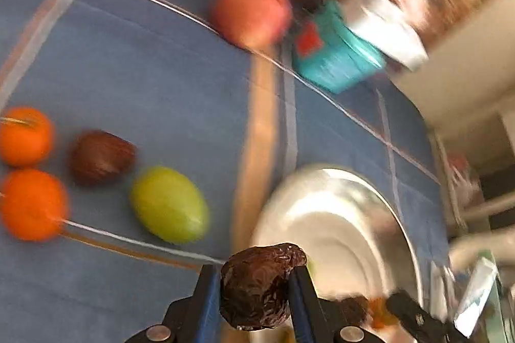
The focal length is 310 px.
(1) Which is it in the photo: is the orange @ (33, 206) to the left or to the right of the green fruit @ (167, 201)?
Solution: left
(2) Estimate the width of the green fruit @ (167, 201): is it above 2.2 cm?
Solution: yes
(3) In which horizontal direction must the dark wrinkled fruit @ (98, 157) be translated to be centred in the frame?
Solution: right
